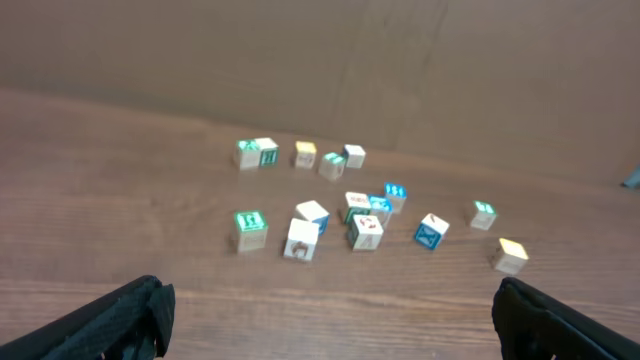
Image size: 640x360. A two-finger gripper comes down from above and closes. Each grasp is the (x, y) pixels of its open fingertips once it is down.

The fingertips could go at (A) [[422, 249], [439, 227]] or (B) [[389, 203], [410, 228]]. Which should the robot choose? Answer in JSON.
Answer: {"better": "A", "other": "finger_hits_object"}

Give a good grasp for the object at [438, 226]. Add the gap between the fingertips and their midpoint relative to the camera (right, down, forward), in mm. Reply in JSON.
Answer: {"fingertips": [[411, 225], [446, 246]], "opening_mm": 52, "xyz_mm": [145, 74, 436]}

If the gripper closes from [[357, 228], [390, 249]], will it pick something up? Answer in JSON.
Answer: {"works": false, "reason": "finger_hits_object"}

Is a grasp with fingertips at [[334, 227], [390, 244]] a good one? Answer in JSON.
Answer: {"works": true}

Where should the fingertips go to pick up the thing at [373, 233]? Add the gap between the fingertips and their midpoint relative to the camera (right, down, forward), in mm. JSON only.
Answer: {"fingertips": [[335, 237], [388, 238]], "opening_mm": 71, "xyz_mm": [51, 70, 399]}

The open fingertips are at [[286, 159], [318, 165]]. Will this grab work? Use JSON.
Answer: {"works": true}

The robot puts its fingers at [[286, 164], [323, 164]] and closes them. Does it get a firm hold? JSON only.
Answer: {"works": false, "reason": "blocked"}

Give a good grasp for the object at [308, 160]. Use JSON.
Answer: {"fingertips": [[286, 157], [318, 162]]}

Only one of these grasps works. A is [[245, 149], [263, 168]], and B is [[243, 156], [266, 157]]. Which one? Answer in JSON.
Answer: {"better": "A", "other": "too_narrow"}

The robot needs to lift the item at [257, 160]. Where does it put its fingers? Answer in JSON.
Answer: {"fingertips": [[229, 153], [279, 165]]}

